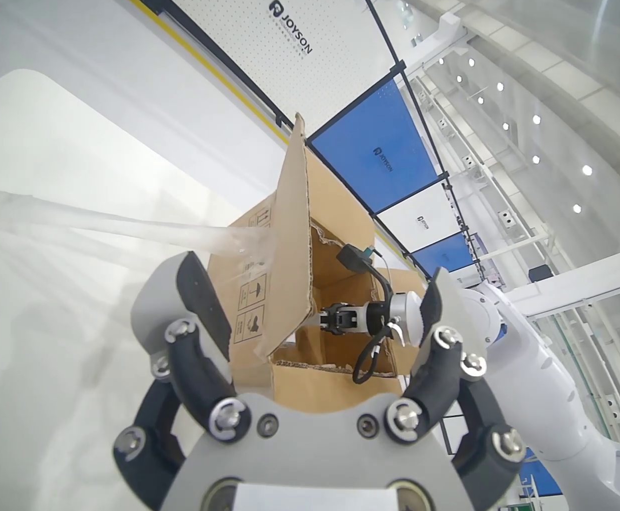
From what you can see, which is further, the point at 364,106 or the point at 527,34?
the point at 527,34

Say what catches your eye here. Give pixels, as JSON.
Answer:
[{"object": "box", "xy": [290, 261]}]

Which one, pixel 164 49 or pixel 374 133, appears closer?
pixel 164 49

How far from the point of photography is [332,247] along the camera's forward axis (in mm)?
453

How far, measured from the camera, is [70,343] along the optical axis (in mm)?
237

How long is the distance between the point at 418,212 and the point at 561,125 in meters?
4.39

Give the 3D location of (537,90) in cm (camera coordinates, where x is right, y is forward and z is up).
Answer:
(492.4, 456.8, 360.9)

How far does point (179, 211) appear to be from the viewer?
0.40 m

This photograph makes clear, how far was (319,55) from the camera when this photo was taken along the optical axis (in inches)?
71.94

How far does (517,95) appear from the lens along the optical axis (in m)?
4.92

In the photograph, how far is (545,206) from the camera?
531.3 cm

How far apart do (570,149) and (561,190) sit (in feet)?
3.39

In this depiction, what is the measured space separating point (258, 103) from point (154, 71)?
3.116 ft

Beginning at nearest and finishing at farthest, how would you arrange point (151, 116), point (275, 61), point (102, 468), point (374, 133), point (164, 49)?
point (102, 468)
point (151, 116)
point (164, 49)
point (275, 61)
point (374, 133)

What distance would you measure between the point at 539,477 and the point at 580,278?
3.67 meters

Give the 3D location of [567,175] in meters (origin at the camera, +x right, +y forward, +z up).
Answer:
(5.726, 4.723, 1.799)

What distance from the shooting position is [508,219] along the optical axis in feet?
17.34

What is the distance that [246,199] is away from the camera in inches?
59.04
